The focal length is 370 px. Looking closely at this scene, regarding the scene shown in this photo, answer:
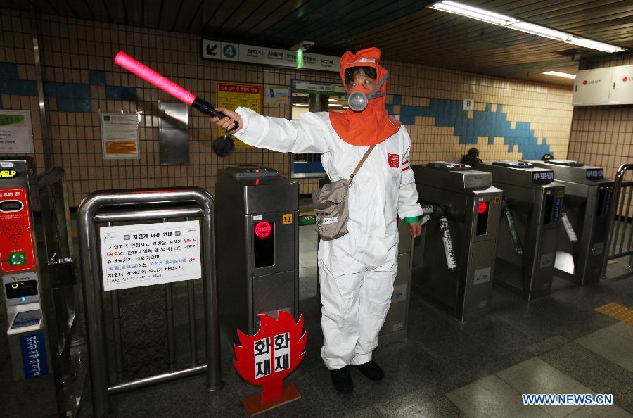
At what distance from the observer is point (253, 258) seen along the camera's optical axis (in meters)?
2.09

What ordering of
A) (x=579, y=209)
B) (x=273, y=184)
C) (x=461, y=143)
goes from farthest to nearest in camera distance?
(x=461, y=143) → (x=579, y=209) → (x=273, y=184)

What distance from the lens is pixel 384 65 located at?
21.8 ft

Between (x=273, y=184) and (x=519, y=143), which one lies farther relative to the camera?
(x=519, y=143)

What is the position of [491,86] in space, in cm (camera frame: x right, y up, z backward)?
(383, 269, -806)

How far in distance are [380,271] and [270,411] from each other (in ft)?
3.13

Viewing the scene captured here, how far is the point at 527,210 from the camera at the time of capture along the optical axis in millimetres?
3381

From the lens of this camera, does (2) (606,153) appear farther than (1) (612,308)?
Yes

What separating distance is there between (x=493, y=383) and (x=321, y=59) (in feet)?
16.9

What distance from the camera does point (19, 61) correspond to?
171 inches

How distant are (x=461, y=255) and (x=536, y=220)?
2.97ft

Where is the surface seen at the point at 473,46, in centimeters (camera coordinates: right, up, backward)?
(239, 246, -559)

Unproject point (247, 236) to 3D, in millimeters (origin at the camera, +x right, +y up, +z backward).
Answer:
(-379, -154, -2033)

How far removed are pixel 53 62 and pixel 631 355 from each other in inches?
252

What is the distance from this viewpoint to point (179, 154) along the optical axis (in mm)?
5273

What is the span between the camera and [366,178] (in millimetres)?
1978

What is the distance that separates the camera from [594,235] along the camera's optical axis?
12.4ft

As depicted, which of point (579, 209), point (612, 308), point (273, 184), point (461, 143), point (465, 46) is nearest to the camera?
point (273, 184)

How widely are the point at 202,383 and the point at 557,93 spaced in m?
10.7

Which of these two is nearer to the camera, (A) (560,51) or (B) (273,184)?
(B) (273,184)

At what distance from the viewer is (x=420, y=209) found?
7.78ft

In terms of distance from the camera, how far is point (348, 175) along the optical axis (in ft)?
6.55

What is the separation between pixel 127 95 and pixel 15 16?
136 centimetres
